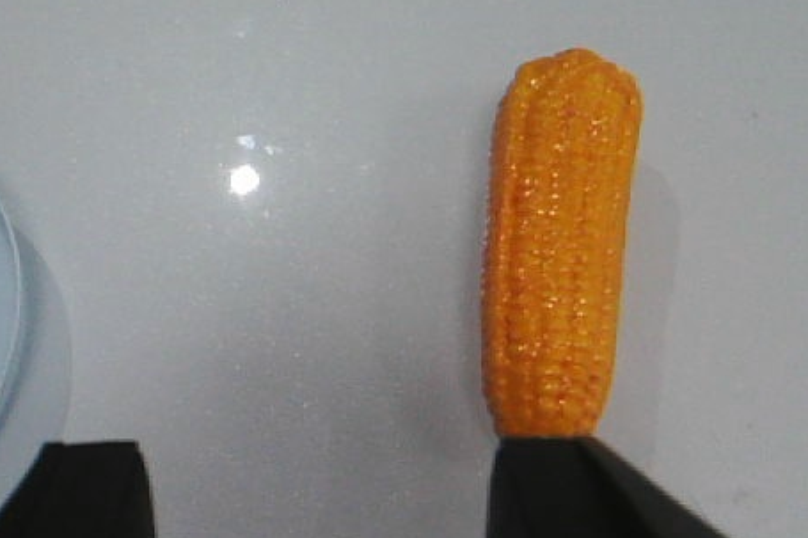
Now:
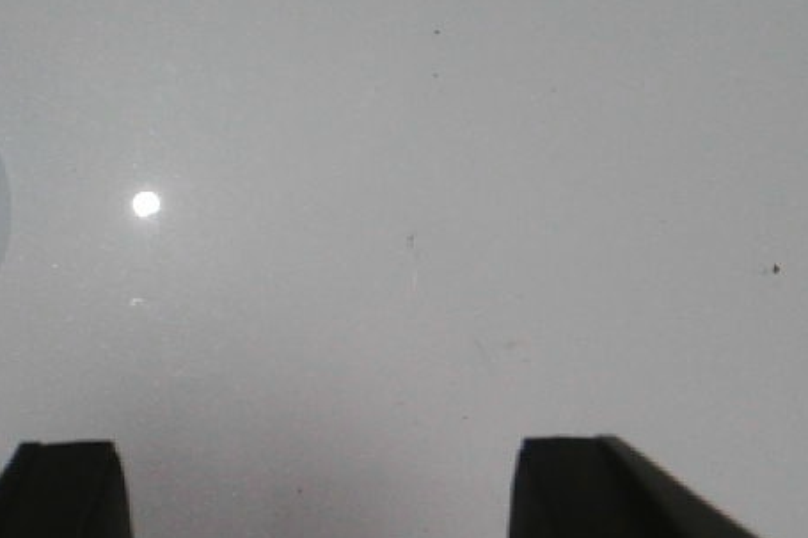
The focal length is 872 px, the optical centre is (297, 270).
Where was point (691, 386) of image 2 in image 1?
out of view
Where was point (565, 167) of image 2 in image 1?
[788, 224]
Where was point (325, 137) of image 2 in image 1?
[448, 213]
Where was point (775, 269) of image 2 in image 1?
out of view
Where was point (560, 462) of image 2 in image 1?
on the gripper
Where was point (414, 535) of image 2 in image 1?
out of view
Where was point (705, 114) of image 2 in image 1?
out of view
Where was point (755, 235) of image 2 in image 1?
out of view
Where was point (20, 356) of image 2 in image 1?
out of view
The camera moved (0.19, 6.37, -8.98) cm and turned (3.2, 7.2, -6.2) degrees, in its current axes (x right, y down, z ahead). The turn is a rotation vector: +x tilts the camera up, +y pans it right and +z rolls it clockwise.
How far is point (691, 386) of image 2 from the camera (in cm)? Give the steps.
In image 1: out of view, so can't triangulate
Estimated depth: about 34.9 cm
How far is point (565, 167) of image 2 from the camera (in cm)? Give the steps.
In image 1: (788, 224)
Lens distortion: small
Without the rotation = (788, 224) rotated by (-3.2, -7.2, 6.2) degrees = (652, 318)
Shift in y = 318 - 167 = 151 px
Pixels from centre = 318 - 270 = 48 px
Depth = (focal length * move down - pixels from centre * move ahead) / shift = (872 * 6.37 - 48 * (-8.98)) / 151 = (5554.64 - (-431.04)) / 151 = 5985.68 / 151 = 39.6 cm
